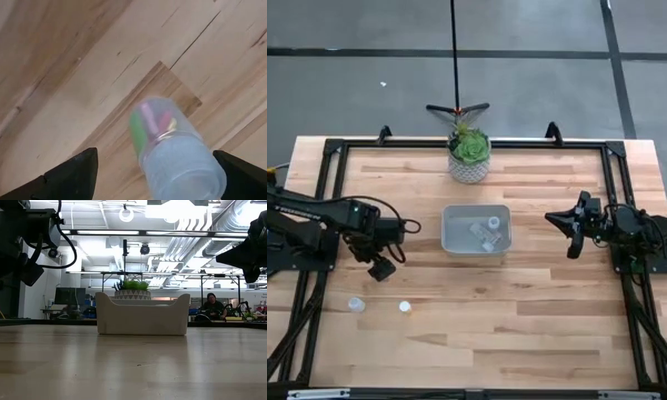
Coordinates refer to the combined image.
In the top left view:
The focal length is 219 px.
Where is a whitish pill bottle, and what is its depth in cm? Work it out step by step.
Location: (181, 161)
Edges: (147, 184), (215, 158)
Size in the image = √((215 − 147)² + (184 − 158)²) = 73 px
True size ≈ 2.8 cm
Distance from the camera = focal length × true size ÷ size in the image = 219 × 2.8 ÷ 73 = 8.4 cm
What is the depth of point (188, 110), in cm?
13.6
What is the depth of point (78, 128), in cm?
12.4
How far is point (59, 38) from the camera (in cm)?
9.9
